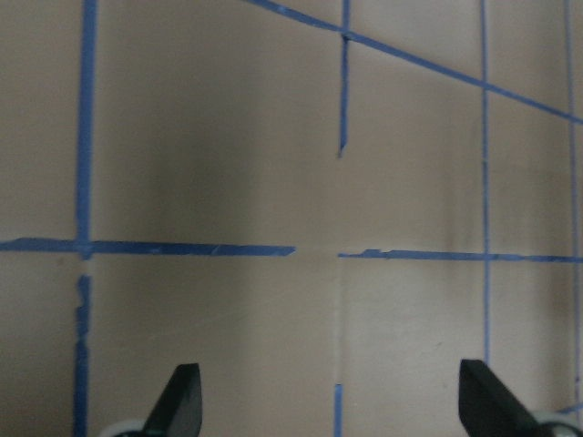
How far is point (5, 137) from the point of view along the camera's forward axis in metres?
0.29

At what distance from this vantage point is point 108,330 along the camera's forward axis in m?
0.33

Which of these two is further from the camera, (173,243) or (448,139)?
(448,139)

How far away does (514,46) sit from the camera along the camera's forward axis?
23.99 inches

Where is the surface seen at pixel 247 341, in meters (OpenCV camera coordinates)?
(-0.043, 0.112, 0.388)

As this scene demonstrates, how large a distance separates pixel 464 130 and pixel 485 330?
26.8 centimetres

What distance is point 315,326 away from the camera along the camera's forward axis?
16.81 inches

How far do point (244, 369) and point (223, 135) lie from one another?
8.40 inches

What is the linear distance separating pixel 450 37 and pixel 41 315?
0.54m

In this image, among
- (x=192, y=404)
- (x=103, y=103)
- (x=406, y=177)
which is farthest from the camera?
(x=406, y=177)

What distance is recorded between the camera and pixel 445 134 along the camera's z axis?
534 mm

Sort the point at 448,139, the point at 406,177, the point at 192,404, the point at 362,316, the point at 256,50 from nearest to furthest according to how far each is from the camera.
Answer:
1. the point at 192,404
2. the point at 256,50
3. the point at 362,316
4. the point at 406,177
5. the point at 448,139

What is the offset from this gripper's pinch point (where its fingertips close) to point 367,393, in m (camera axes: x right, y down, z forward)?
(0.068, 0.132, 0.300)

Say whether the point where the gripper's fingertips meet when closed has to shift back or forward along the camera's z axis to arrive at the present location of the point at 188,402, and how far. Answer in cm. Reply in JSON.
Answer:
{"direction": "back", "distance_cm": 3.0}

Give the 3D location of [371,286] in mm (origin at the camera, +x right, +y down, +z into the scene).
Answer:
(85, 73, 466)

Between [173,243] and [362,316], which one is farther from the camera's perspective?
[362,316]

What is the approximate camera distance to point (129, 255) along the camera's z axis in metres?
0.34

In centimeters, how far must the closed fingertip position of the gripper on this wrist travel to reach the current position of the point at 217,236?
23.2

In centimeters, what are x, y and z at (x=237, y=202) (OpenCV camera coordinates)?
(-5.2, -1.6, 38.4)

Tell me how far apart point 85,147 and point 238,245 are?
0.15 meters

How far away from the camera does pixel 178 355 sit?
1.166ft

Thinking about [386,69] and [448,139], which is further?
[448,139]

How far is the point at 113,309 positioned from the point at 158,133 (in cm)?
14.5

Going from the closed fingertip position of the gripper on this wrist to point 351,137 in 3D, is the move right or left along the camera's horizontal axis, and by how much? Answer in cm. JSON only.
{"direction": "right", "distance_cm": 4.9}

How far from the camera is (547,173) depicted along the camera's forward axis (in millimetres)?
653

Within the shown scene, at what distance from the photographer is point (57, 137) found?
31.1 centimetres

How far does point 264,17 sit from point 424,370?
1.404ft
